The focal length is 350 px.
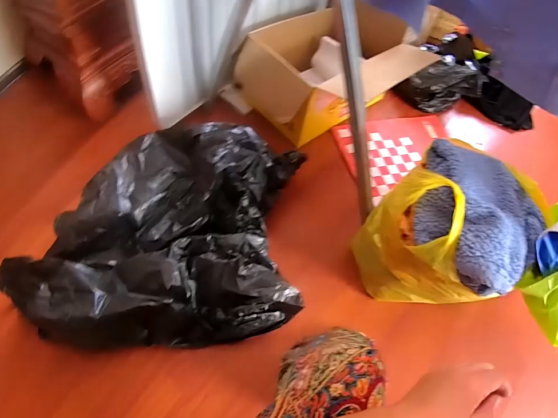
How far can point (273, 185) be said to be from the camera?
76.8cm

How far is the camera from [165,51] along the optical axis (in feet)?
2.48

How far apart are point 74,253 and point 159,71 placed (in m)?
0.46

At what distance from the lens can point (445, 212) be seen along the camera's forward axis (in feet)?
1.76

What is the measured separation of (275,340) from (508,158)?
40.87 inches

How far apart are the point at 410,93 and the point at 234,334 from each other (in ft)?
3.05

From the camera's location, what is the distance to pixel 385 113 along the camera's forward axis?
42.65 inches

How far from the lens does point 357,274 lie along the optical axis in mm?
804

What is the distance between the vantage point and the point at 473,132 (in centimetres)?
108.0

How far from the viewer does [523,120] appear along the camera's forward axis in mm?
1168

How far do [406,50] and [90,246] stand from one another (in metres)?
0.95

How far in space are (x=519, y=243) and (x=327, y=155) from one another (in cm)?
58.7

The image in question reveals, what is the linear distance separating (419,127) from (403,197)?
62.4 cm

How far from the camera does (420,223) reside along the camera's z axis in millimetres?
533

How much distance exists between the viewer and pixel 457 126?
43.26 inches

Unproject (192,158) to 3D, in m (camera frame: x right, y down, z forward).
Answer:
(-0.193, -0.116, 0.767)

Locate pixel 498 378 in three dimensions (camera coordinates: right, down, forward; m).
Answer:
(0.191, 0.143, 0.238)

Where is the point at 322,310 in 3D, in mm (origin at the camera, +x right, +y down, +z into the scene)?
(101, 236, 797)
